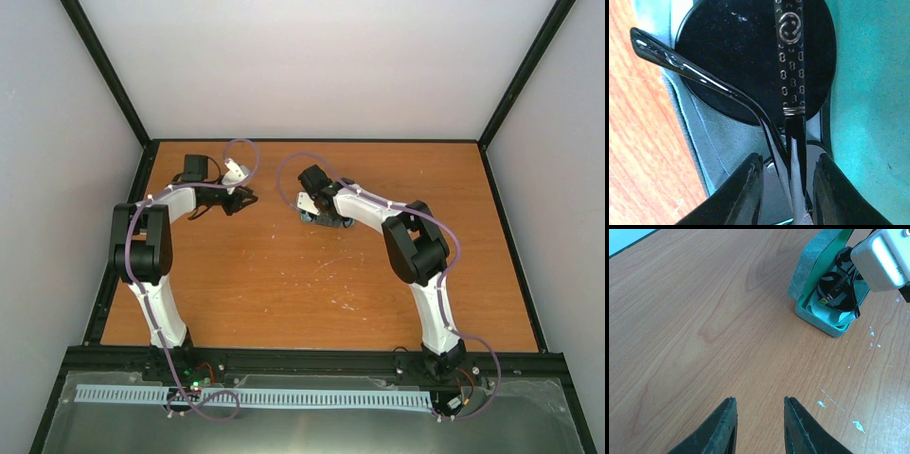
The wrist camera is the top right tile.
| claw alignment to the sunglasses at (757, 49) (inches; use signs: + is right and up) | (-0.5, +1.8) |
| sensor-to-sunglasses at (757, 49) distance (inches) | 3.2 |
